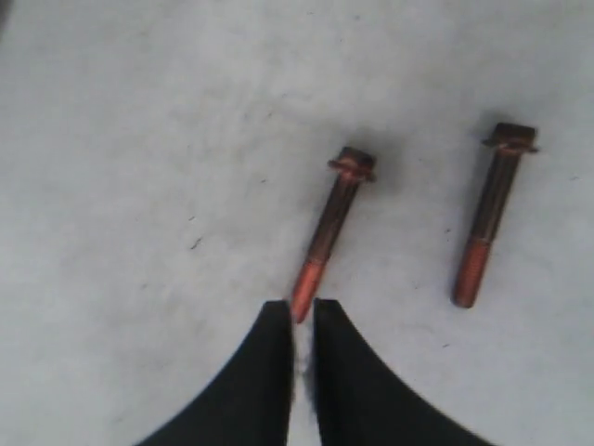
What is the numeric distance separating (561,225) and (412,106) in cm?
8.1

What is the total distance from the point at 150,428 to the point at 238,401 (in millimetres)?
167

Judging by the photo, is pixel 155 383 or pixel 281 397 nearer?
pixel 281 397

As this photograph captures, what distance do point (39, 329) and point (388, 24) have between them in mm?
199

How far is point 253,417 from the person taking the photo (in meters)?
0.067

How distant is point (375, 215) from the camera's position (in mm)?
195

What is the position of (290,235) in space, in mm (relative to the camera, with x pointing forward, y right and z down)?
(198, -3, 14)

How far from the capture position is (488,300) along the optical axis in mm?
200

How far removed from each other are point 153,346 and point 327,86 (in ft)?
0.447

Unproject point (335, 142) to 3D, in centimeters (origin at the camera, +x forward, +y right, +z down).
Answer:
(19.1, 1.6, -2.5)

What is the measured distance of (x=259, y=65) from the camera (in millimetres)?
188

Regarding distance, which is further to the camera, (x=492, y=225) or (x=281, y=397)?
(x=492, y=225)

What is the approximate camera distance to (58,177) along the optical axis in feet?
0.648

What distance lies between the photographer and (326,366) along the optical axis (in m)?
0.086

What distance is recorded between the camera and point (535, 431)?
20.8cm

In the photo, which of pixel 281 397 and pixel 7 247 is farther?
pixel 7 247

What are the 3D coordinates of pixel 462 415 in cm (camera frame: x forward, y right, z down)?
(20.7, 7.4, 9.5)

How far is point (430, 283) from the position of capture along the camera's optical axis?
0.653 ft

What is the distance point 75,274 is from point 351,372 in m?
0.162

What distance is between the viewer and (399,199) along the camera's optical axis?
194mm

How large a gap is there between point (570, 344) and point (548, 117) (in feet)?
0.324
